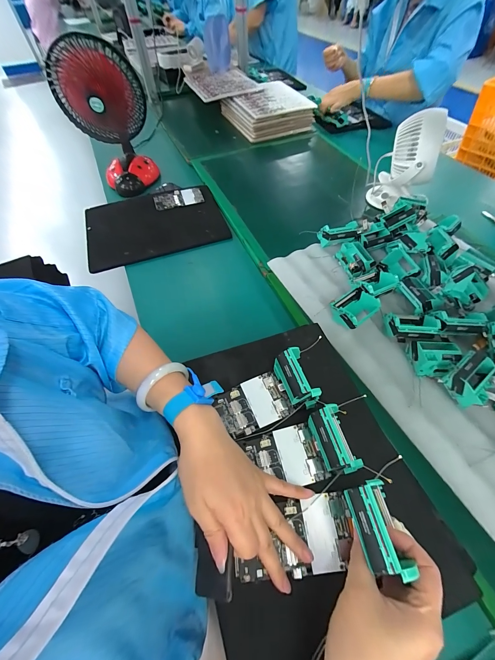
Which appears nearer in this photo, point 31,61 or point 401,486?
point 401,486

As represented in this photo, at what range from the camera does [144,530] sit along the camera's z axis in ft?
0.813

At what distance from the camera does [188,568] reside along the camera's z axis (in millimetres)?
292

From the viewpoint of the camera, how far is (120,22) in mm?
925

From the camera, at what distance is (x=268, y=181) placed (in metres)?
0.773

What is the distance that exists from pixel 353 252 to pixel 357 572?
48.5 centimetres

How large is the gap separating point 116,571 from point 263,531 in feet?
0.420

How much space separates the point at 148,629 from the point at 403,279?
1.828ft

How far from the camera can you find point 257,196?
0.786 m

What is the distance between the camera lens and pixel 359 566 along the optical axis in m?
0.236

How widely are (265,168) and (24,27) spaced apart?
1620mm

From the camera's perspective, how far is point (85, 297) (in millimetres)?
312

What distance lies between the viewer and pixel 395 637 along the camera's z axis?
0.648ft

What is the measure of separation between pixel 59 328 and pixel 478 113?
1724mm

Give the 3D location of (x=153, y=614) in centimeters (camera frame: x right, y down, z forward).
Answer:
(-8.0, 24.3, 23.1)

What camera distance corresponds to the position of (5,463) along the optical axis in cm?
17.6

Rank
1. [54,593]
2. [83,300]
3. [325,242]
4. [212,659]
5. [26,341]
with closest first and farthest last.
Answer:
[54,593], [26,341], [83,300], [212,659], [325,242]

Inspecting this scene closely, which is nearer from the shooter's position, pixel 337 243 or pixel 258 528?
pixel 258 528

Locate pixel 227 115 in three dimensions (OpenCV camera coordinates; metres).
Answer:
(-0.064, -0.682, 0.859)

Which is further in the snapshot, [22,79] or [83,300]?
[22,79]

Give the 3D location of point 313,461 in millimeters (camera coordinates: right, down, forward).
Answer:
(80, 157, 324)

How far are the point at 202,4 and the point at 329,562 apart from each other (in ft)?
4.746

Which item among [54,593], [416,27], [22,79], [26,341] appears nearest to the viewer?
[54,593]
